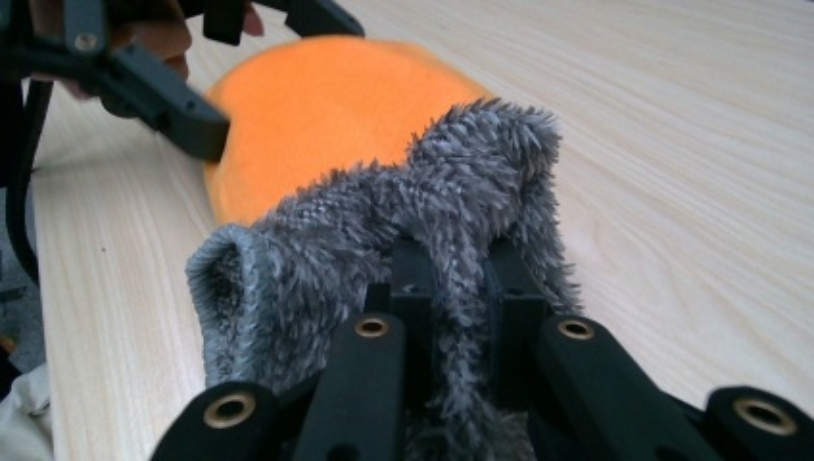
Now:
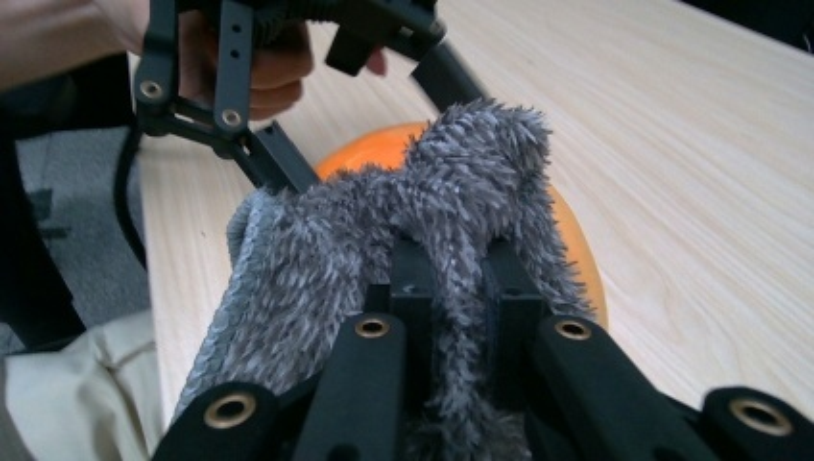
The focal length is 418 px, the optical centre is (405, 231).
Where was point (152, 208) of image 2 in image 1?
[46, 229]
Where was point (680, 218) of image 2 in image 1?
[603, 150]
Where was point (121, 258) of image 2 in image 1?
hidden
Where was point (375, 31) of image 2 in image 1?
out of view
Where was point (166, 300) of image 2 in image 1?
[60, 324]
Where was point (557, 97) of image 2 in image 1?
[472, 55]
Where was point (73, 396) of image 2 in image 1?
out of view
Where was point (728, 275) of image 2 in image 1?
[655, 197]
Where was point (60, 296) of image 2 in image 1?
out of view
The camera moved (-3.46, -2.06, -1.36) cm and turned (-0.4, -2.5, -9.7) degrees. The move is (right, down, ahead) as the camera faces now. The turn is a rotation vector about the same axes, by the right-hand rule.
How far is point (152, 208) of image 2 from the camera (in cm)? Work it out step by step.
Same point in image 1: (46, 229)
Lens distortion: small
Corrected for the turn = (46, 229) rotated by (0.4, 2.5, 9.7) degrees = (82, 169)
Disparity in x = 82 - 152 = -70 px
Pixels from centre = 82 - 405 = -323 px
Depth = (focal length · move right - pixels from centre · move ahead) / disparity = (418 · (-3.46) - (-323) · (-1.36)) / (-70) = (-1446.28 - 439.28) / (-70) = -1885.56 / (-70) = 26.9 cm
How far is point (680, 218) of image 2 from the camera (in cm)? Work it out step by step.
Same point in image 1: (603, 150)
Lens distortion: small
Corrected for the turn = (603, 150) rotated by (0.4, 2.5, 9.7) degrees = (637, 182)
Disparity in x = 637 - 680 = -43 px
Pixels from centre = 637 - 405 = 232 px
Depth = (focal length · move right - pixels from centre · move ahead) / disparity = (418 · (-3.46) - 232 · (-1.36)) / (-43) = (-1446.28 - (-315.52)) / (-43) = -1130.76 / (-43) = 26.3 cm
